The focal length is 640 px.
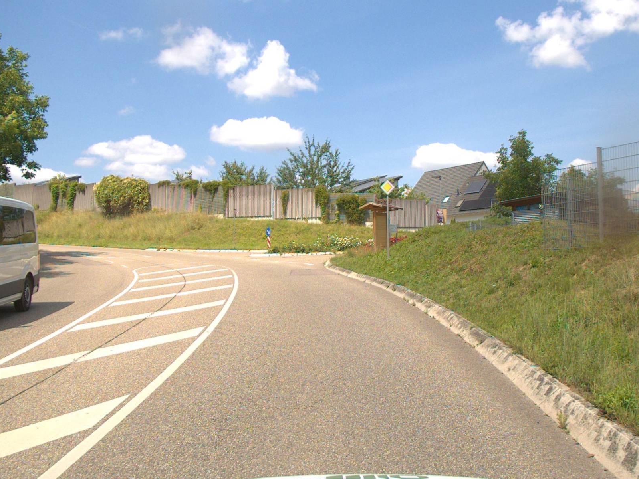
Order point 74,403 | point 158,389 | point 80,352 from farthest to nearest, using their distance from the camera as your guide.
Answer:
point 80,352 → point 158,389 → point 74,403

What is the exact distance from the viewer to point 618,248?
995 cm

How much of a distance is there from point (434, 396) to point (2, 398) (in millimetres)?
4324

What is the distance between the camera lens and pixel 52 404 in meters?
6.28

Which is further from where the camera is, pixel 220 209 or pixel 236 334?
pixel 220 209

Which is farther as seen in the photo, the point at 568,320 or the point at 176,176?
the point at 176,176

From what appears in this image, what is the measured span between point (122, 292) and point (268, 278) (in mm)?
6123

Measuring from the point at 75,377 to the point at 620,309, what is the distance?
642cm

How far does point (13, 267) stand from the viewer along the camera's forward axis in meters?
12.8

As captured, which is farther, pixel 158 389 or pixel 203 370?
pixel 203 370

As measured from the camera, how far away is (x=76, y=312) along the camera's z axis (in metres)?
14.2

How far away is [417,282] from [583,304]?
9.14m

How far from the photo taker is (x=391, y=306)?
14.5 m

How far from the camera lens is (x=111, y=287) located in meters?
21.5

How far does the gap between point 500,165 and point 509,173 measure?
7.74 ft

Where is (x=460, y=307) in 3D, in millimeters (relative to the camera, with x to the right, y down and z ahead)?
(2639, 1213, 12015)

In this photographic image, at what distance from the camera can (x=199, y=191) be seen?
67.1 m

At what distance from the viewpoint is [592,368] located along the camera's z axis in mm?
5902

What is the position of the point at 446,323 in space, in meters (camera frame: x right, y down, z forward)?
(2.26, 1.43, 11.42)

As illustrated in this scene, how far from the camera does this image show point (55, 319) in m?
13.1

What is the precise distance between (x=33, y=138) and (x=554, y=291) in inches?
1593

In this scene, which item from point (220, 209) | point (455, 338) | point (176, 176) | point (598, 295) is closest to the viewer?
point (598, 295)

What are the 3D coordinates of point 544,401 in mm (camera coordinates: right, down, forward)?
(2121, 1462, 6022)
